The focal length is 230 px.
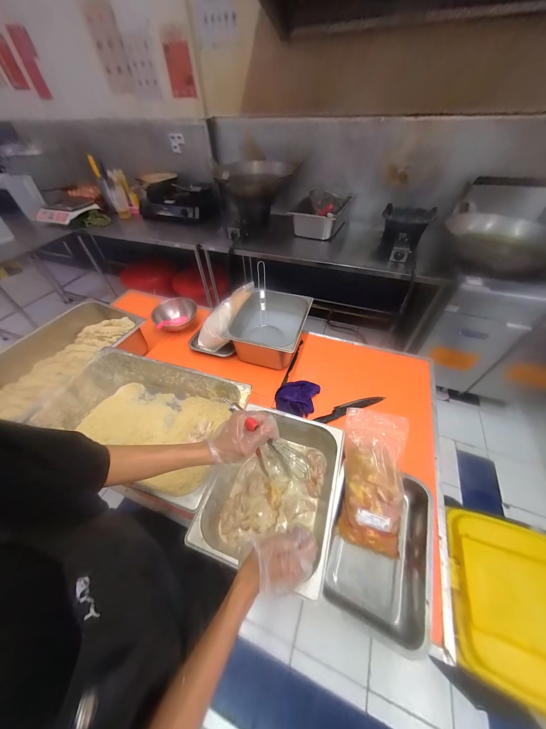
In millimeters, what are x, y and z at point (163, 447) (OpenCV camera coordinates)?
(-199, 151, 422)

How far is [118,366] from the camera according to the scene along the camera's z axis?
0.80 meters

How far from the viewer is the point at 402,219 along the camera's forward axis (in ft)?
4.60

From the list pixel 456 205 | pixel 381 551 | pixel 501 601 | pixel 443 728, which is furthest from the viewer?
pixel 456 205

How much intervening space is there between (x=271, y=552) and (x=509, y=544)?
2.751 feet

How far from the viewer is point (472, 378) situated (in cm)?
150.7

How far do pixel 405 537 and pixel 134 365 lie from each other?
2.977 feet

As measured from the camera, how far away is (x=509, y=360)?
4.343ft

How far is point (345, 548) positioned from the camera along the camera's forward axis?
544 millimetres

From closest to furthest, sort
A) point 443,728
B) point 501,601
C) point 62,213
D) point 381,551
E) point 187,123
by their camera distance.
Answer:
point 381,551, point 501,601, point 443,728, point 187,123, point 62,213

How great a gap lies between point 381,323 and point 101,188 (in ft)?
8.61

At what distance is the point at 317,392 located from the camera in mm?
812

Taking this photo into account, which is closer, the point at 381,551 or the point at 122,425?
the point at 381,551

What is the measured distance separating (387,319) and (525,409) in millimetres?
1095

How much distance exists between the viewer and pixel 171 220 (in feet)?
5.72

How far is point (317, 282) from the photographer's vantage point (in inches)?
67.57

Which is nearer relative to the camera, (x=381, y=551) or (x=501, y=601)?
(x=381, y=551)

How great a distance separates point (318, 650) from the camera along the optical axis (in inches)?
37.95

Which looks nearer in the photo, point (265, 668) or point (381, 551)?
point (381, 551)

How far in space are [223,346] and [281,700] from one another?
4.365ft

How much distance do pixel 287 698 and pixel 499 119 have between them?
10.173 feet

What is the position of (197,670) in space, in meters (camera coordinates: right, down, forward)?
(-0.093, 0.374, 0.283)

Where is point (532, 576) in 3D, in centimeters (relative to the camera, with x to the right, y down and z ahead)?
(72.4, 58.9, 64.6)
